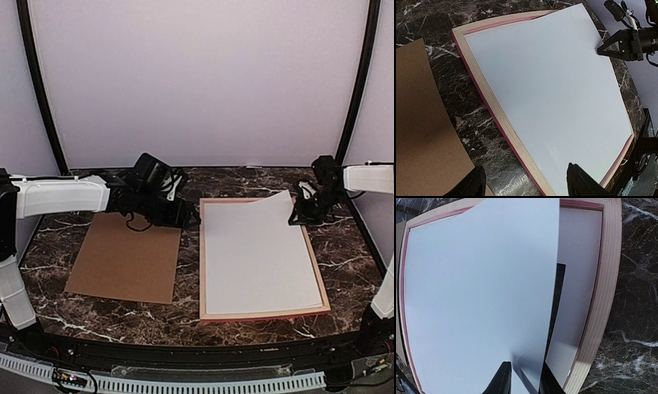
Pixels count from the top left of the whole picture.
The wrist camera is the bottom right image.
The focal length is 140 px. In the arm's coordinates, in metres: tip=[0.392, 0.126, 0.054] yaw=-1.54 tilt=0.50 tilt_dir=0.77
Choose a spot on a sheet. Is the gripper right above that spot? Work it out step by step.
Sheet: at (478, 292)
Where the gripper would land: (534, 351)
Offset right in the picture ≈ -0.061 m
Offset up in the picture ≈ 0.053 m
Picture right, in the arm's axes = (cos(yaw), sin(yaw)) = (cos(-1.54), sin(-1.54)) = (0.031, -1.000)
Picture up, in the arm's axes = (-sin(yaw), cos(yaw)) = (1.000, 0.031)
Move = offset right × picture right + offset up × picture up = -0.061 × (0.031, -1.000) + 0.053 × (1.000, 0.031) = (0.051, 0.063) m
Target = tip + move = (0.392, 0.126) + (0.051, 0.063) = (0.443, 0.189) m
Distance to move = √(0.051² + 0.063²) = 0.081 m
Lined up (within 0.02 m)? 0.081 ≥ 0.02, so no
